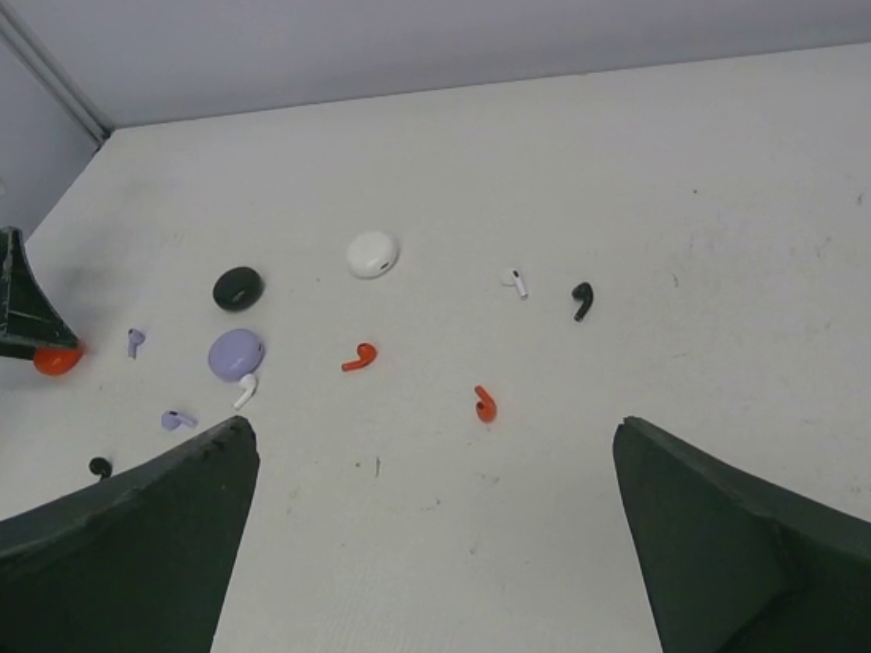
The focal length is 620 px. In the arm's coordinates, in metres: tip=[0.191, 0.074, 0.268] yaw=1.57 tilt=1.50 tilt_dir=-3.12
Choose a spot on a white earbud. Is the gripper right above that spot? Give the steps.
White earbud: at (247, 381)
Where the gripper would land: (569, 637)
Gap right in the image: about -0.248 m
Gap up in the image: about 0.215 m
Image right, in the arm's axes = (cos(yaw), sin(yaw)) = (cos(1.57), sin(1.57)) = (0.001, 1.000)
Image up, in the arm's axes = (-sin(yaw), cos(yaw)) = (-1.000, 0.001)
Move = gap right * image right + gap up * image up = -0.248 * (0.001, 1.000) + 0.215 * (-1.000, 0.001) = (-0.215, -0.248) m
Goal = tip + move = (0.191, 0.074) + (-0.215, -0.248) = (-0.024, -0.174) m
Length of the move = sqrt((-0.215)^2 + (-0.248)^2) = 0.328 m
Lined up (within 0.02 m)? 0.328 >= 0.02, so no
